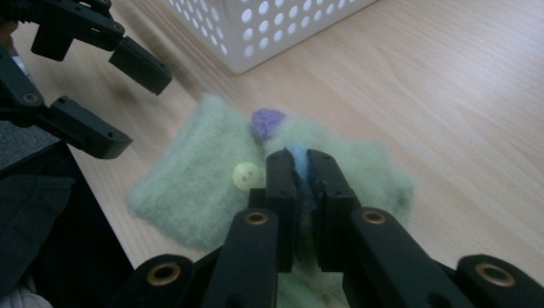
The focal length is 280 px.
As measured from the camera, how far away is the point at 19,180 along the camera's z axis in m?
0.276

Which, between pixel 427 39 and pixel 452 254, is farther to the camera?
pixel 427 39

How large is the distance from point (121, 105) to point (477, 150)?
277 mm

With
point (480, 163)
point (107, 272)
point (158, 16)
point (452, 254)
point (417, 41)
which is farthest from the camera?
point (158, 16)

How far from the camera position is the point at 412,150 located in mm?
203

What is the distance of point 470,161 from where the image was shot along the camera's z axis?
19.7 centimetres

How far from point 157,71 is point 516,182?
264 mm

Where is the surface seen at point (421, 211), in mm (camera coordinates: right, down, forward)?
(97, 37, 179)

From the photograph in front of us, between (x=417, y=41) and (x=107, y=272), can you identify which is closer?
(x=107, y=272)

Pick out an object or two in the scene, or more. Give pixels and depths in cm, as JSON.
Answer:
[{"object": "basket", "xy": [268, 26], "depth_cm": 21.6}]

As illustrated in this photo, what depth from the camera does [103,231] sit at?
0.244 meters

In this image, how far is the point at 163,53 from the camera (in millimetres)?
257

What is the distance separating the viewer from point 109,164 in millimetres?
199

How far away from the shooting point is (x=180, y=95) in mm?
231

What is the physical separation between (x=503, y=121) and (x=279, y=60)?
186mm

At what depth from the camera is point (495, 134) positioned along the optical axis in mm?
209

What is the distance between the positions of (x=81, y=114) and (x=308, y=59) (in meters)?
0.182

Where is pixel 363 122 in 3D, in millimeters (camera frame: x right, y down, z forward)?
(72, -24, 216)
